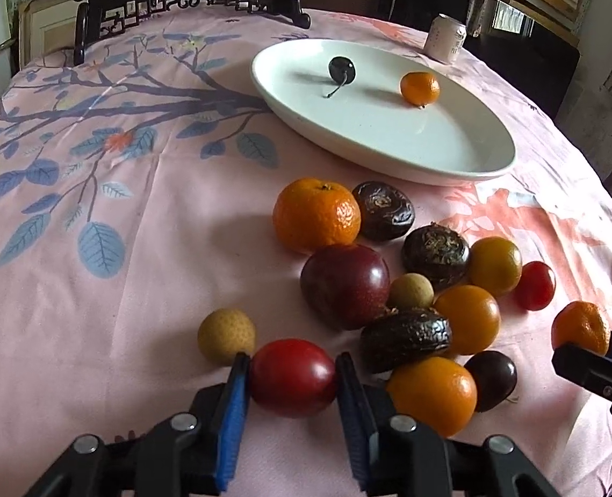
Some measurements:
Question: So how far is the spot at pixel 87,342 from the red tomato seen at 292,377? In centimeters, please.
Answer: 10.1 cm.

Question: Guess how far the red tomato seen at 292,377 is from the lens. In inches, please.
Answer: 3.9 in.

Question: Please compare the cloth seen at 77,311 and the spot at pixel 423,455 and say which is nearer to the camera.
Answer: The spot at pixel 423,455.

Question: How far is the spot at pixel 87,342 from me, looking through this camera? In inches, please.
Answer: 4.9 in.

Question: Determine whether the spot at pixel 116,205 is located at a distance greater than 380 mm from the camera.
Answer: No.

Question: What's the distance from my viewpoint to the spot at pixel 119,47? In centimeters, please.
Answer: 36.2 cm.

